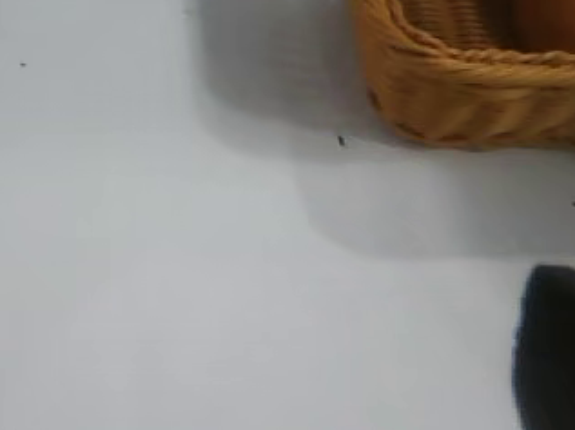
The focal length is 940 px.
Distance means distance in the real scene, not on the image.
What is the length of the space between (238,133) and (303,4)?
0.350 feet

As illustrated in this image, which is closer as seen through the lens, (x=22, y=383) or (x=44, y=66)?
(x=22, y=383)

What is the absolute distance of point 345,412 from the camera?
39.7 cm

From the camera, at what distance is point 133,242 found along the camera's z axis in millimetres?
426

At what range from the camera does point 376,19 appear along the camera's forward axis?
0.42 metres

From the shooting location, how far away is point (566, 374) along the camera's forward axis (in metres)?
0.12

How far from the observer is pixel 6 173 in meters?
0.43

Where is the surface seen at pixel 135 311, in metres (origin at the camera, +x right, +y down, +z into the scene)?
(-0.066, 0.042, 0.406)

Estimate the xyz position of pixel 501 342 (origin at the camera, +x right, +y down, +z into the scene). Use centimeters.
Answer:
(9.3, 5.5, 42.9)

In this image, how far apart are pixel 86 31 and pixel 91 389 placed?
0.676ft

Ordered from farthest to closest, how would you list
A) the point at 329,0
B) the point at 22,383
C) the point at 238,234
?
the point at 329,0 > the point at 238,234 > the point at 22,383

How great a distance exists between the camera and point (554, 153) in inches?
19.56

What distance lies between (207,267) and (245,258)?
1.8 cm

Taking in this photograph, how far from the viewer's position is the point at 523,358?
128mm

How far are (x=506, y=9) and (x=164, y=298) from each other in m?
0.27

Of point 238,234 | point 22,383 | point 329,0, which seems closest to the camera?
point 22,383

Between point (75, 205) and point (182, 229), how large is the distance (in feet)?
0.17

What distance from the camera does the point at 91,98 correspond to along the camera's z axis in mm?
470

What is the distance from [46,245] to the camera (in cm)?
41.6

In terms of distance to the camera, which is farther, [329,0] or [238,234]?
[329,0]

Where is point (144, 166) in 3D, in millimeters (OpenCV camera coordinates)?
(-70, -24, 451)

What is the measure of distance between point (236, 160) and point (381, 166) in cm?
7.3

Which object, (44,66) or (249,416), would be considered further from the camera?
(44,66)
